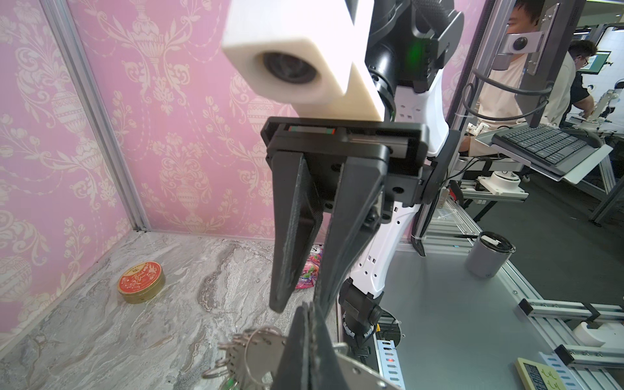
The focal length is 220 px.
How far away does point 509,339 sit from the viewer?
0.53 metres

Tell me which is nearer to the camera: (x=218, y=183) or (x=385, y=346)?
(x=385, y=346)

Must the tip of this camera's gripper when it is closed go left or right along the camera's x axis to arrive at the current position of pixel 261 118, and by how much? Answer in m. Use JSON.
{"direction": "left", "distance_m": 0.139}

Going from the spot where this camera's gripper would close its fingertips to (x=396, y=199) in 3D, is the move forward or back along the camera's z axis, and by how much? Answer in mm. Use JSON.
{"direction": "forward", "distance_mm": 60}

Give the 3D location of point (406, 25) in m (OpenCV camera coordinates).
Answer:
(0.079, -0.125, 0.177)

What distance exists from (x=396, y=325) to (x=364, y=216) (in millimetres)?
555

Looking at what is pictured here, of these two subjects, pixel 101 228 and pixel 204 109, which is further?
pixel 101 228

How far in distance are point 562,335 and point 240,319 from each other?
0.80 m

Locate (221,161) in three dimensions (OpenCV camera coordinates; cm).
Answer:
(-28.3, -9.1, 70.3)

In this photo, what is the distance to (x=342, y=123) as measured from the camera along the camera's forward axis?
13.2 centimetres

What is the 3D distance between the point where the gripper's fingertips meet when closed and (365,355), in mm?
500

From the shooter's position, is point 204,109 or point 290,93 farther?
point 204,109

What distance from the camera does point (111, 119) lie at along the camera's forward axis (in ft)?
2.15

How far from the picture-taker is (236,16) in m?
0.06

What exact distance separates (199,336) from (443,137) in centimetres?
63.2

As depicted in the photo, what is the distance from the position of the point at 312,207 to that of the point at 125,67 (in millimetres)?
736

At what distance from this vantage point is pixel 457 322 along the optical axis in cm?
55.7

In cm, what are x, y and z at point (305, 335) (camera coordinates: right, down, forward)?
(-0.1, 4.6, 7.5)

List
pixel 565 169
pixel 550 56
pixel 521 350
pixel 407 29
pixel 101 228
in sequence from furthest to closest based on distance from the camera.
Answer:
pixel 101 228 → pixel 521 350 → pixel 565 169 → pixel 550 56 → pixel 407 29

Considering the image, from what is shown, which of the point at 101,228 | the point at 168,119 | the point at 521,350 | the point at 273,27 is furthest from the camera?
the point at 101,228

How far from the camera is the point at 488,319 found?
0.56 meters

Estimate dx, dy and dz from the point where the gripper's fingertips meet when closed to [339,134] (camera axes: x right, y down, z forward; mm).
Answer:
(18, -82, 33)

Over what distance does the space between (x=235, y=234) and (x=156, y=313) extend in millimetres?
339

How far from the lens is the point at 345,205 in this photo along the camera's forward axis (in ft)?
0.37

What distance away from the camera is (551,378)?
454mm

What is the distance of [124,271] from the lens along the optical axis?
2.093 feet

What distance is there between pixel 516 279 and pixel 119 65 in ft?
4.21
